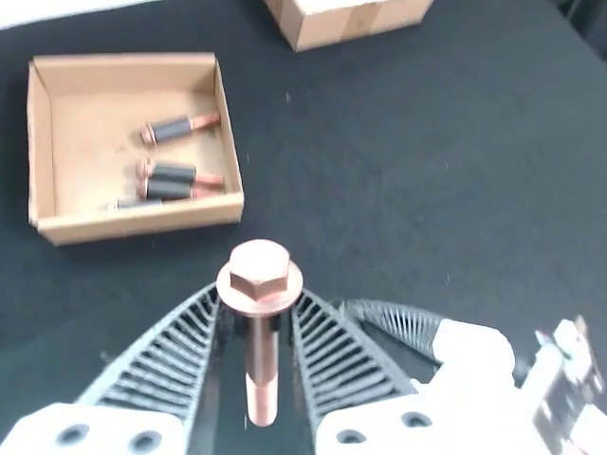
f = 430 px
Ranking the copper bolt at [258, 332] and the surface at [434, 291] by depth, the farther comes out as the surface at [434, 291].
The camera sees the surface at [466, 26] at a depth of 581mm.
For the surface at [581, 237] versus the surface at [327, 287], the deeper object is the surface at [581, 237].
Looking through the camera, the surface at [606, 330] is about 428mm away.
